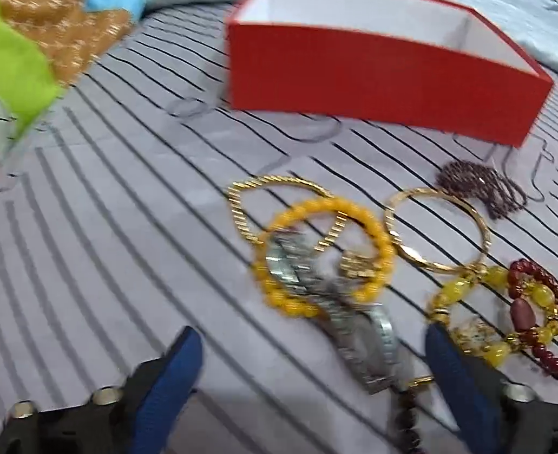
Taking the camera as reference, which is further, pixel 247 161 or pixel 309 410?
pixel 247 161

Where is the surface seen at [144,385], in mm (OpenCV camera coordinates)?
(-37, 41, 76)

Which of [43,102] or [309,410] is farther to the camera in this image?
[43,102]

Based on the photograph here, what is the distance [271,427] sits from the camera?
0.108m

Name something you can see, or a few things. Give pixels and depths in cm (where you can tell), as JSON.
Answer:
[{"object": "silver watch", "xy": [352, 323], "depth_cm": 12.6}, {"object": "yellow bead bracelet", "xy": [326, 207]}, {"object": "yellow stone bracelet", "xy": [455, 289]}, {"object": "gold bangle", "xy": [418, 193]}, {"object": "empty red box", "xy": [380, 73], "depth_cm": 18.3}, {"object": "dark bead bracelet", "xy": [409, 431]}]

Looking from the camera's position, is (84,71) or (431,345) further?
(84,71)

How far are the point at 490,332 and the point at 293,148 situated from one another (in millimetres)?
148

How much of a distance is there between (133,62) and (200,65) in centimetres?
7.6

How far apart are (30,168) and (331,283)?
223 millimetres

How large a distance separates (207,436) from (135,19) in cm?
48.4

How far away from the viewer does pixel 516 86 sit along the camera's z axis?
0.547ft

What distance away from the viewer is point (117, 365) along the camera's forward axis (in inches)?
4.77

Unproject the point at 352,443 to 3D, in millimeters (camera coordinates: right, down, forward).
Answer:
(26, 81, 103)

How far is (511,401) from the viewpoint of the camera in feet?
0.192

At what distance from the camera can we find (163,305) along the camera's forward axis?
13.8 centimetres

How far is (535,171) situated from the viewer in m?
0.192

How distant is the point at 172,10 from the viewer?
38.4cm

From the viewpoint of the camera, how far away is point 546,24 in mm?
493
